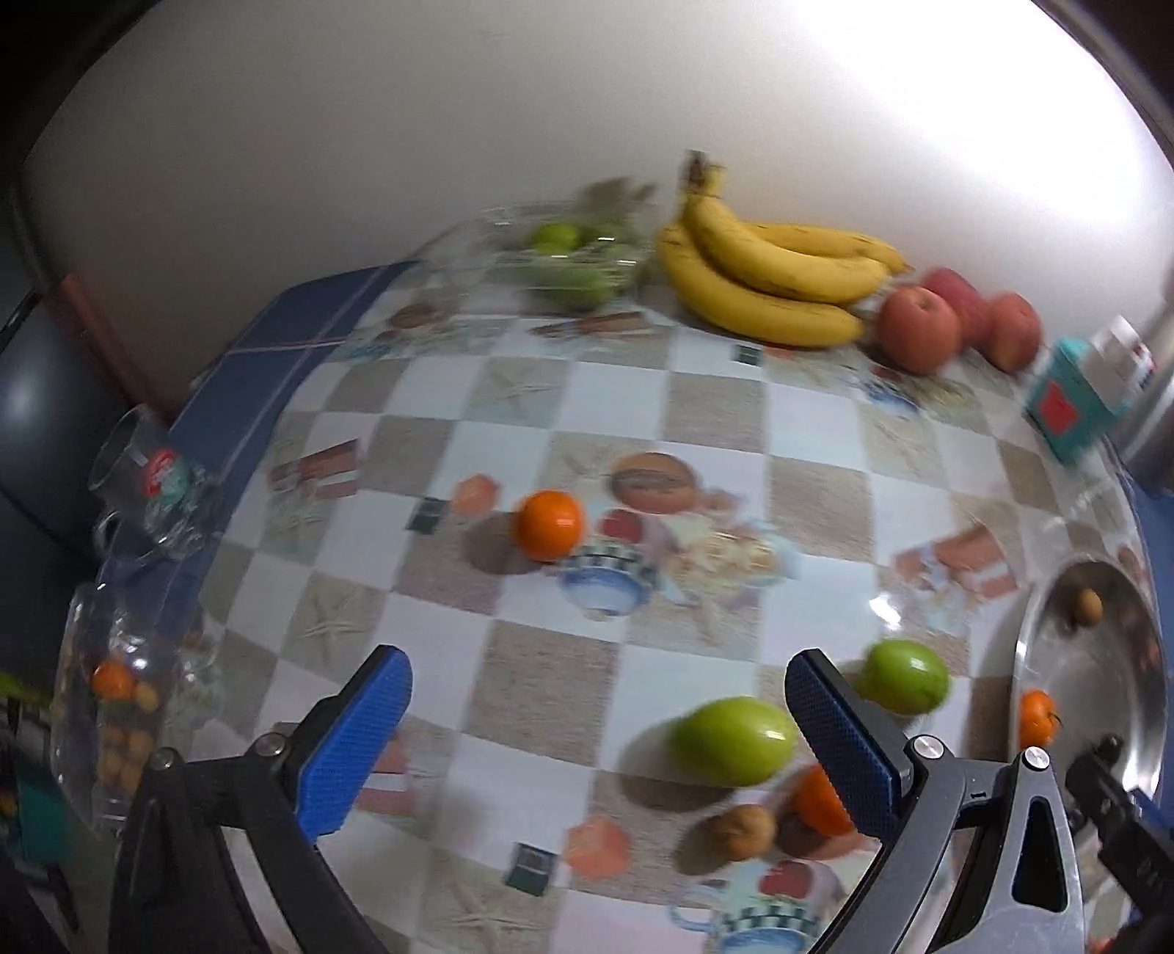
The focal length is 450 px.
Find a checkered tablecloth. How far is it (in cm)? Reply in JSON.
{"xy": [527, 661], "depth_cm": 20.7}
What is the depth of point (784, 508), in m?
0.233
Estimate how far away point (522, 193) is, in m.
0.366
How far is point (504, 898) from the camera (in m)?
0.146
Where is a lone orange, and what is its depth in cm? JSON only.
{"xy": [549, 523], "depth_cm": 21.1}
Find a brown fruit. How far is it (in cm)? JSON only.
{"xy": [742, 831], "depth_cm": 14.0}
